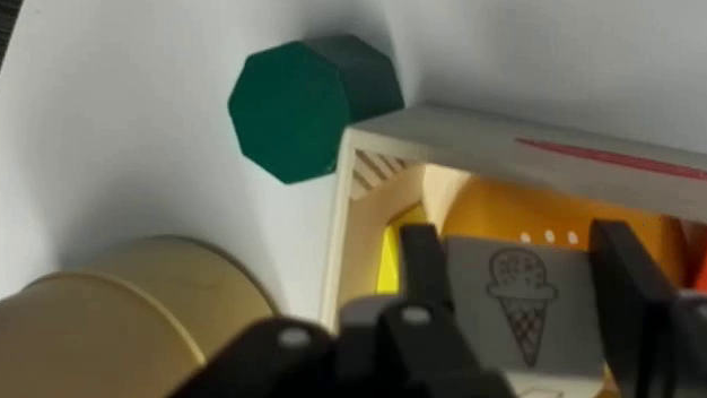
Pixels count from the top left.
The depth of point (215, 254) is twenty-eight centimetres.
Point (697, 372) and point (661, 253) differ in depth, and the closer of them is point (697, 372).
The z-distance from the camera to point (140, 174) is twenty-nine centimetres.
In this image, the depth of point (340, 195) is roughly nineteen centimetres.
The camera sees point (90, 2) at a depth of twenty-eight centimetres.
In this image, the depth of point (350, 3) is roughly twenty-five centimetres.
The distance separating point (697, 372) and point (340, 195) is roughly ten centimetres.
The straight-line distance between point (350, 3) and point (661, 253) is twelve centimetres.
